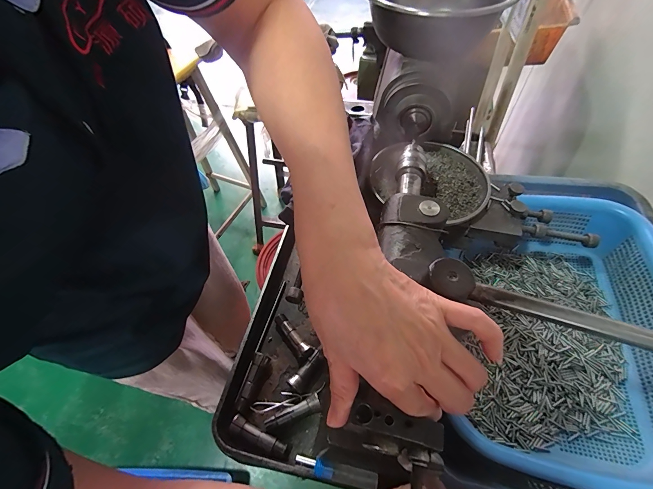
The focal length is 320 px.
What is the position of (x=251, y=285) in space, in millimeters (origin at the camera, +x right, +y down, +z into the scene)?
(-305, 166, 1299)

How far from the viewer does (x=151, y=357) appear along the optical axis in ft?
1.446

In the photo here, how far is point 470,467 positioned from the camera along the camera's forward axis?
295 millimetres

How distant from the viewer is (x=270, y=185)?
157.7 centimetres

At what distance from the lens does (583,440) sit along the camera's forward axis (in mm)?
355

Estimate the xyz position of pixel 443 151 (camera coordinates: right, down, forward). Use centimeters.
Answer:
(16.5, -13.1, 45.1)

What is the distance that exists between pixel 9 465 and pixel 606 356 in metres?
0.561

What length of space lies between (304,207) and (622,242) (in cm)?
46.8

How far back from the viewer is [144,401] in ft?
3.404

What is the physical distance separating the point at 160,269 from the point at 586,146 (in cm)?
172.5

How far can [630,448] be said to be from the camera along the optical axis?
34.1cm

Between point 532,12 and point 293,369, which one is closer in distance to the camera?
point 293,369

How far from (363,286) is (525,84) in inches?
67.09

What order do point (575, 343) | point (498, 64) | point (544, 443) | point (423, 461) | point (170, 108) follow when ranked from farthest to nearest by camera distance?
point (498, 64), point (575, 343), point (544, 443), point (170, 108), point (423, 461)

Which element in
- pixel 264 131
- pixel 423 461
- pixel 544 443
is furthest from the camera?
pixel 264 131

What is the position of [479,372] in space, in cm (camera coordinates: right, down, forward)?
(8.8, 7.3, 18.4)

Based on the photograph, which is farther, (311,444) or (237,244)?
(237,244)

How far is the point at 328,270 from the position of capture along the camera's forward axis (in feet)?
0.580

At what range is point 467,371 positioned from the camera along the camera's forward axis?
0.599 ft

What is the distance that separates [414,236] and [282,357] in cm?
29.4

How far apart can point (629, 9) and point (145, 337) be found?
1.806m

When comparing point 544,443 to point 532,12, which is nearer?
point 544,443

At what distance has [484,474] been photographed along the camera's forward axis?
11.40 inches
